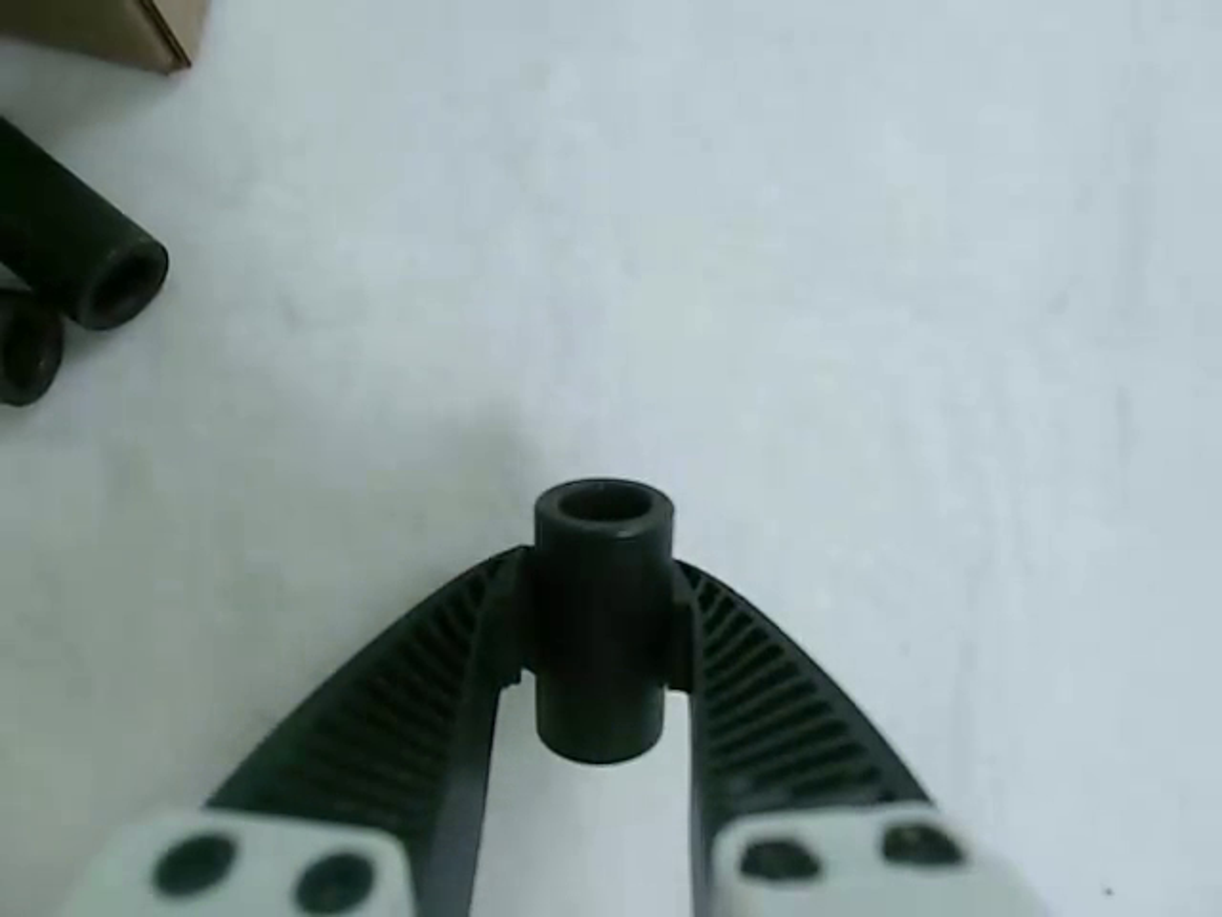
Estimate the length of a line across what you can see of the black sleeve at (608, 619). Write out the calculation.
Actual span ≈ 4.0 cm
Endpoints: (605, 763), (611, 480)
Span in pixels = √((611 - 605)² + (763 - 480)²) = 283 px
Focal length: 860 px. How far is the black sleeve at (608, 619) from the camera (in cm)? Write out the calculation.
Depth = focal length · actual span / span in pixels = 860 · 4.0 / 283 = 12.2 cm
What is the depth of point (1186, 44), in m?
0.173
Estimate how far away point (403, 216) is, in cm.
15.4
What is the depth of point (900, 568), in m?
0.153
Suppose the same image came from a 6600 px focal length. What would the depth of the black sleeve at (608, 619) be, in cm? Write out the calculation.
Depth = focal length · actual span / span in pixels = 6600 · 4.0 / 283 = 93.3 cm
